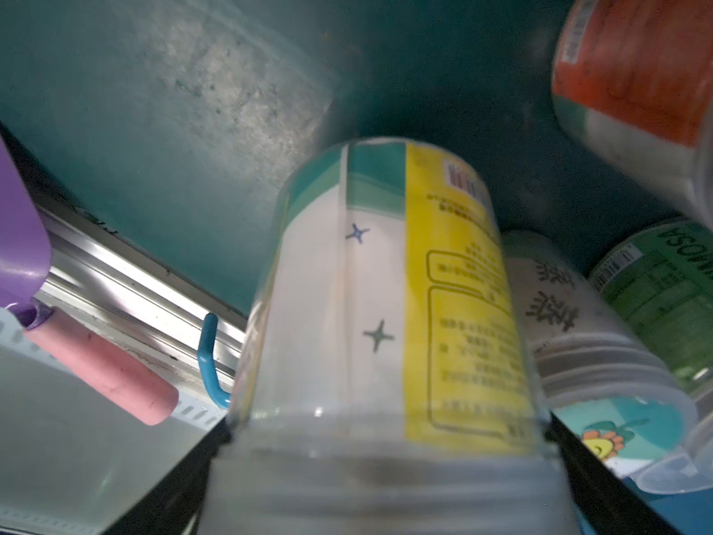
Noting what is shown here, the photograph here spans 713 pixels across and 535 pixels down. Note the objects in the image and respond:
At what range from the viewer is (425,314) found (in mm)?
68

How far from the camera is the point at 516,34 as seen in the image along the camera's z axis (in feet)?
0.36

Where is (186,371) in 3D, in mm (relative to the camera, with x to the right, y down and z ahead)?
(-128, 73, 234)

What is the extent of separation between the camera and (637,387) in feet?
0.30

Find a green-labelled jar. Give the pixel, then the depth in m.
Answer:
(694, 297), 0.125 m

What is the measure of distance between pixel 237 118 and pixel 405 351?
12.1 cm

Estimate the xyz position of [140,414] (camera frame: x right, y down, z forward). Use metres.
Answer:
(-0.144, 0.092, 0.211)

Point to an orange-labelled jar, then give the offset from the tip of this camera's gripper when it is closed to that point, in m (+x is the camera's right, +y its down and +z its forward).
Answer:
(638, 69), offset (0.068, -0.098, -0.019)

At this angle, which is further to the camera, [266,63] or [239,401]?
[266,63]

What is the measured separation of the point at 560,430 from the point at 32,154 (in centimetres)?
23.4

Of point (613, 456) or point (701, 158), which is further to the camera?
point (613, 456)

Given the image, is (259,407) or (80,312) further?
(80,312)

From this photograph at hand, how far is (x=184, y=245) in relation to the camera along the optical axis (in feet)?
0.57

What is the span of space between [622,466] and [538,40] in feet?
0.53

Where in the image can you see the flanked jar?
(383, 301)

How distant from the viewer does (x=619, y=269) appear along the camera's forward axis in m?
0.16

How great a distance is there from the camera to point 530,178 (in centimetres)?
14.2

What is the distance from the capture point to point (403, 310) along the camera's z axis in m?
0.07

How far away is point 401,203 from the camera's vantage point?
0.267 ft

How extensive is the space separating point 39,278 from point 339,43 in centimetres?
18.2
